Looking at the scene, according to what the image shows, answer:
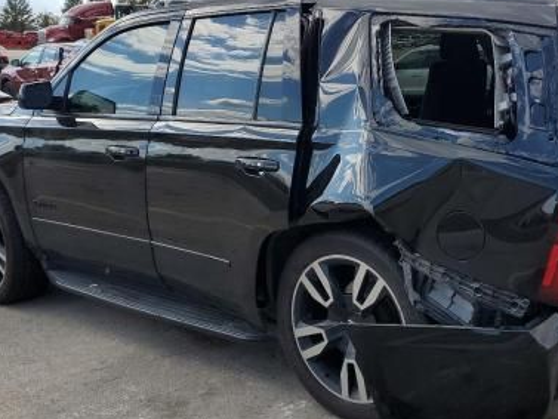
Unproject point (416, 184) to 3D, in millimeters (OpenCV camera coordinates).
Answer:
(515, -94, 3019)

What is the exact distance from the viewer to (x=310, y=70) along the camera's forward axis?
351 centimetres

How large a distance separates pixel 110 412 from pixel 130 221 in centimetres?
99

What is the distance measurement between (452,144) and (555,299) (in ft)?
2.21

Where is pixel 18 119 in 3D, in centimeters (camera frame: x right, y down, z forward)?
(-154, -54, 500)

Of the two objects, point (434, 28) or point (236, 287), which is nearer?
point (434, 28)

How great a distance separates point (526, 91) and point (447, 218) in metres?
0.54

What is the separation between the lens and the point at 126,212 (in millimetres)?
4284

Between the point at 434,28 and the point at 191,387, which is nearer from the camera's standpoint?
the point at 434,28

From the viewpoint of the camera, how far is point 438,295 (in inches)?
120

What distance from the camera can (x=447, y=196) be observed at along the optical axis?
2941mm

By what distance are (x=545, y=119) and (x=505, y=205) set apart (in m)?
0.33

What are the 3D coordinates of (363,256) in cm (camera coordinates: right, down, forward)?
(34, 19, 325)

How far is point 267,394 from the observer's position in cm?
385

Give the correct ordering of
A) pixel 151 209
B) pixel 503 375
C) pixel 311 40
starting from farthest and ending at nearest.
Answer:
pixel 151 209, pixel 311 40, pixel 503 375

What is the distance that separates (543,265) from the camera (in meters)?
2.75

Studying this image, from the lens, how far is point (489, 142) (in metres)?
2.89

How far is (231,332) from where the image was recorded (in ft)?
12.5

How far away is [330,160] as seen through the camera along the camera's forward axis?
3.33 metres

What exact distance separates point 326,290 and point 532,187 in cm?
106

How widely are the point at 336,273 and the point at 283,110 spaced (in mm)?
743

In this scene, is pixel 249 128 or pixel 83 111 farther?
pixel 83 111

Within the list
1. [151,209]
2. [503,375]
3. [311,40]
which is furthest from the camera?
[151,209]
